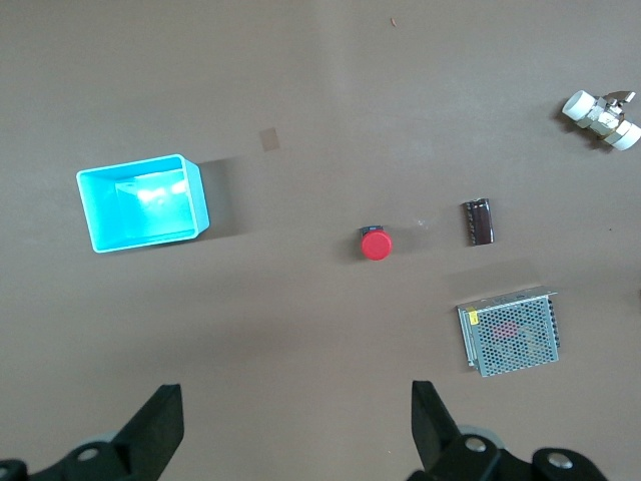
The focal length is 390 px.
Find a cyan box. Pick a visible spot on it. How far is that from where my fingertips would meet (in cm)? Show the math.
Where the fingertips would meet: at (299, 391), depth: about 16.4 cm
Cyan box: at (141, 200), depth: about 56.9 cm
Ahead = object depth - fingertip depth = 56.9 - 16.4 = 40.5 cm
Right of the fingertips: about -25.7 cm
Down from the fingertips: about -12.7 cm
Total distance = sqrt(ahead^2 + right^2 + down^2) = sqrt(40.5^2 + (-25.7)^2 + (-12.7)^2) = 49.6 cm
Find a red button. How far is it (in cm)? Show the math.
Position in the image: (376, 244)
Edges: (360, 245), (392, 245)
Size in the image = 392 - 360 = 32 px
True size: about 4.0 cm
Distance from the camera = focal length * true size / size in the image = 390 * 4.0 / 32 = 48.8 cm
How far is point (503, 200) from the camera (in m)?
0.550
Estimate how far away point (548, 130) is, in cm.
53.5
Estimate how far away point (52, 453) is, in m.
0.629
